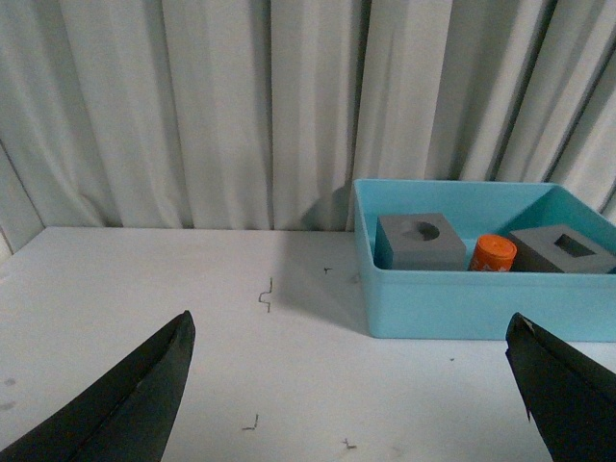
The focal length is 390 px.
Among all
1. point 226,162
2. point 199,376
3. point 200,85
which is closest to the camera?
point 199,376

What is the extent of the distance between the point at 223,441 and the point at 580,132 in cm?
61.8

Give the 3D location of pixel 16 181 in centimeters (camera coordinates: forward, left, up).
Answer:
(58.4, 44.6, 8.5)

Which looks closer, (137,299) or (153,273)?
(137,299)

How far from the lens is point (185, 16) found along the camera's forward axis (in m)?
0.457

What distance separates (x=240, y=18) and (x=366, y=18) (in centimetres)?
15.5

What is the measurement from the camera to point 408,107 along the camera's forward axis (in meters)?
0.517

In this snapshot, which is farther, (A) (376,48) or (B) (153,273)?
(B) (153,273)

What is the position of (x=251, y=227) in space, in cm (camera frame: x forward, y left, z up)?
(64.5, 9.4, 1.5)

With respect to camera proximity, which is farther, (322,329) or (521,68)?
(521,68)

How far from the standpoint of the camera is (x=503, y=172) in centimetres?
59.0

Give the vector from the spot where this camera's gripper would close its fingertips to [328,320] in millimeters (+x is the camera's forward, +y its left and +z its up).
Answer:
(369, -17, -82)

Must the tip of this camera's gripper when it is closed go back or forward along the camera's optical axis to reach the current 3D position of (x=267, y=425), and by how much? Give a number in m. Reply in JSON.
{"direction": "forward", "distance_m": 0.251}

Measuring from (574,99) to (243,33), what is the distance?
0.452 metres

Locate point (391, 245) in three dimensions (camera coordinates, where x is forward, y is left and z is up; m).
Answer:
(0.451, -0.098, -0.011)

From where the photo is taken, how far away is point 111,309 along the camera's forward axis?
484 mm

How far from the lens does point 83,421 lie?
63 millimetres

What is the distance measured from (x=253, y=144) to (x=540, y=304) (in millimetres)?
416

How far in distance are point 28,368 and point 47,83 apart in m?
0.365

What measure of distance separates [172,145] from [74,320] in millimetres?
269

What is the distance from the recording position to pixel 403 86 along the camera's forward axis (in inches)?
19.59

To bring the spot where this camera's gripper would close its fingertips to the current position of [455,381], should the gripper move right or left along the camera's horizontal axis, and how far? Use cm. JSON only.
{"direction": "right", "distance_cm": 14.5}

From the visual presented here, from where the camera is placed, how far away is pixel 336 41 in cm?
47.9

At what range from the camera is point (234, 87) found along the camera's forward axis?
1.670 ft

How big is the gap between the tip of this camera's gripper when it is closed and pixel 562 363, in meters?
0.050

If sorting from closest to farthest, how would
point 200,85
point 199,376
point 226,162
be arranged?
point 199,376, point 200,85, point 226,162

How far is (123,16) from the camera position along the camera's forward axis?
45.9 centimetres
